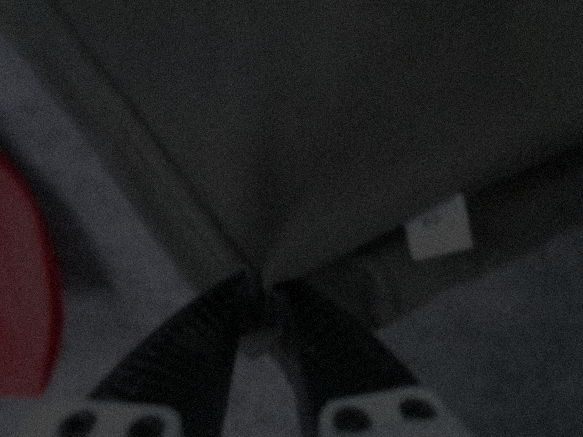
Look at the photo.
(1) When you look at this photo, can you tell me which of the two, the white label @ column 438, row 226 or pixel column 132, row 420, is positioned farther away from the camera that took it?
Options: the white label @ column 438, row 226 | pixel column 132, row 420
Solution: the white label @ column 438, row 226
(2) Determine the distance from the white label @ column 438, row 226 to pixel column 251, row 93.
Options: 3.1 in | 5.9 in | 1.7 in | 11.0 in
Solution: 3.1 in
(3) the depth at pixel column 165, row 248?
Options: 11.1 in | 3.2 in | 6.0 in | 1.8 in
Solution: 6.0 in
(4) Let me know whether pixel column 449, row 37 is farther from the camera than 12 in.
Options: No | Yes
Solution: No
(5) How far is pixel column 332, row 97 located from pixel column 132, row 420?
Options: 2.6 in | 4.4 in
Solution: 4.4 in
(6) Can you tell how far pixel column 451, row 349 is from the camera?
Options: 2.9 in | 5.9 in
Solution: 5.9 in
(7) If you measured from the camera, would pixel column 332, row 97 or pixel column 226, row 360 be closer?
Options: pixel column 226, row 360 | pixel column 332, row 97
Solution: pixel column 226, row 360
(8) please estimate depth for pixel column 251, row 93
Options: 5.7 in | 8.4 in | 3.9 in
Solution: 5.7 in
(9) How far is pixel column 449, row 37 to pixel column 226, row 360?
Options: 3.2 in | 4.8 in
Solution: 4.8 in
